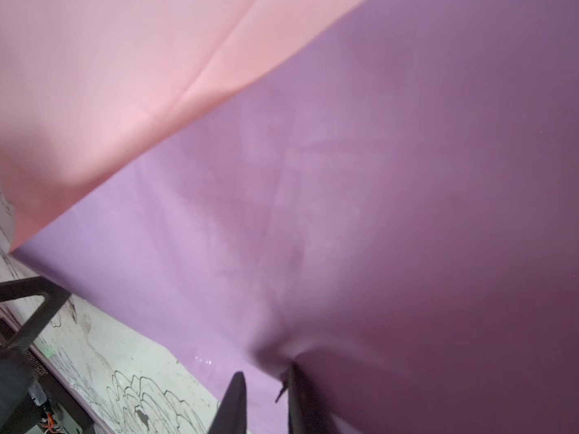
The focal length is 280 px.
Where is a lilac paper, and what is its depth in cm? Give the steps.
Pixel: (324, 261)
Edge pixels: (340, 21), (340, 431)
Span in pixels = 431 - 21 = 410 px
Physical span ~ 10.1 cm
Depth = focal length * physical span / span in pixels = 280 * 10.1 / 410 = 6.9 cm
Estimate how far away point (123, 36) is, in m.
0.075
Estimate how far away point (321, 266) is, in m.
0.070
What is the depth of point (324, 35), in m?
0.051
